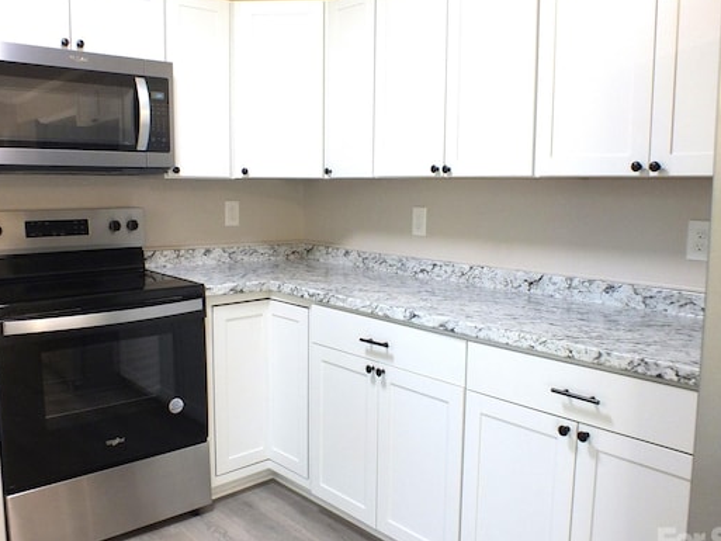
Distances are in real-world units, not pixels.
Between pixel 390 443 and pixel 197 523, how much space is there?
0.88 metres

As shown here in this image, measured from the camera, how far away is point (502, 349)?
180 cm

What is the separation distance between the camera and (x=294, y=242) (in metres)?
3.41

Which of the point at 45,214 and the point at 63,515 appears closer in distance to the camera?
the point at 63,515

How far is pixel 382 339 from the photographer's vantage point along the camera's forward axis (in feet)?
7.04

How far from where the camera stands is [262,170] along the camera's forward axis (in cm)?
284

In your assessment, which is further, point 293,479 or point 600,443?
point 293,479

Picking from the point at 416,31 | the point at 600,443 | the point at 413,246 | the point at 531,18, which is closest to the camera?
the point at 600,443

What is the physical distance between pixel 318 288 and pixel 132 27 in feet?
4.13

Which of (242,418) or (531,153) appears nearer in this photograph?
(531,153)

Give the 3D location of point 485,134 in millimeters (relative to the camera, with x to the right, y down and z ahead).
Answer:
(422, -461, 2149)

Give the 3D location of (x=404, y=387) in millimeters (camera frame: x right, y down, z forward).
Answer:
(144, 385, 2094)

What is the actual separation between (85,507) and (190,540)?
397 mm

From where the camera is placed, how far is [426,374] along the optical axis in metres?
2.01

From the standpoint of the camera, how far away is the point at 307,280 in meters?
2.63

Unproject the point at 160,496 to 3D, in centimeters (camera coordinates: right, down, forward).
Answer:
(-75, 85, 238)

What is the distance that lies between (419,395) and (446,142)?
2.96 feet

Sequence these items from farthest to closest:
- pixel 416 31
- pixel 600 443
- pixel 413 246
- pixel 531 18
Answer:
pixel 413 246, pixel 416 31, pixel 531 18, pixel 600 443

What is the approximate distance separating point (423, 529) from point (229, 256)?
1.66 m

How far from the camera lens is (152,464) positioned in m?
2.35

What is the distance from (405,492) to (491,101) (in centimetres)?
134

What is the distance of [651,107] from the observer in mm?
1730

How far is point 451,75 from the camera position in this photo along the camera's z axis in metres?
2.23
